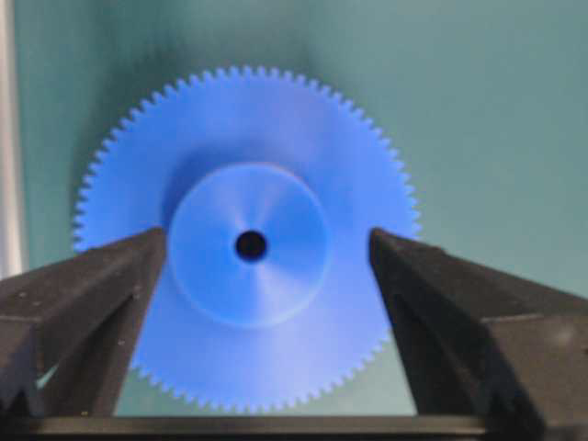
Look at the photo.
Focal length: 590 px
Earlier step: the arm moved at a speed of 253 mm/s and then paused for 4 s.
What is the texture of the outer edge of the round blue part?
Its outer edge is lined with small, evenly spaced teeth.

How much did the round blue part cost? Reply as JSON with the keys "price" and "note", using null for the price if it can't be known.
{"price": null, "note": "The photo does not show what the part cost."}

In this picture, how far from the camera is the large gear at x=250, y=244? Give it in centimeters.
17.6

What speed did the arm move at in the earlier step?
253 mm/s

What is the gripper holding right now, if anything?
Nothing, its jaws look open

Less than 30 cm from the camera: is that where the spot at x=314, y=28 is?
yep

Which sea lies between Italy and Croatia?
The Adriatic Sea lies between Italy and Croatia.

